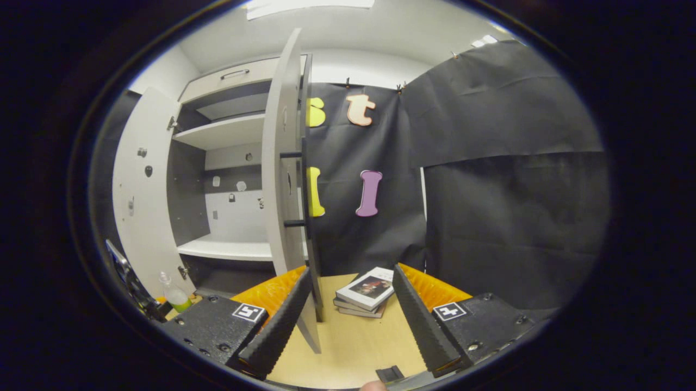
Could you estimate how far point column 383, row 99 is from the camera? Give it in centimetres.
Around 102.0 centimetres.
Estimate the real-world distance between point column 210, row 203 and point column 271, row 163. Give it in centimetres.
That's roughly 69.1 centimetres.
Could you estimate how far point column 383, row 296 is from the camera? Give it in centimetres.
The camera is 52.7 centimetres from point column 383, row 296.
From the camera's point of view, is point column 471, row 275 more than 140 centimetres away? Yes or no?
no
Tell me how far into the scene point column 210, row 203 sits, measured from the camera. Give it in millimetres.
602 millimetres from the camera.
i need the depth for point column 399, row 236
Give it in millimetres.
1029 millimetres from the camera.
